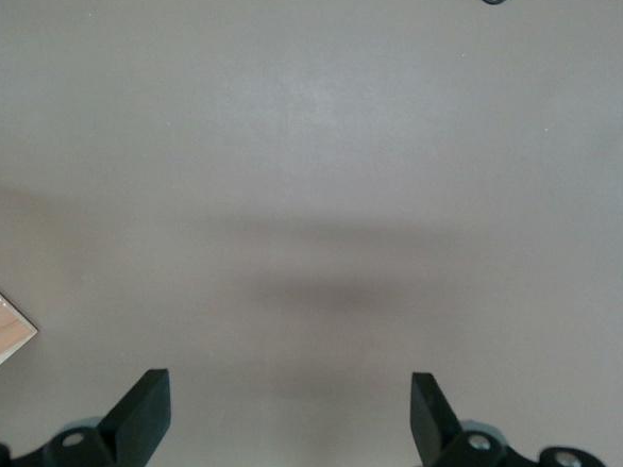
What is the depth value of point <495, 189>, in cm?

55.9 centimetres.

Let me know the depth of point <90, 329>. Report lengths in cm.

61.5 centimetres.

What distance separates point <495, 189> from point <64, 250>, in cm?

59.1 centimetres.

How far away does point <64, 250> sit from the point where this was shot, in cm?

59.1 centimetres.

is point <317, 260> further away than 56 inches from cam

No.

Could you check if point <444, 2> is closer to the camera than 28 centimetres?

No.

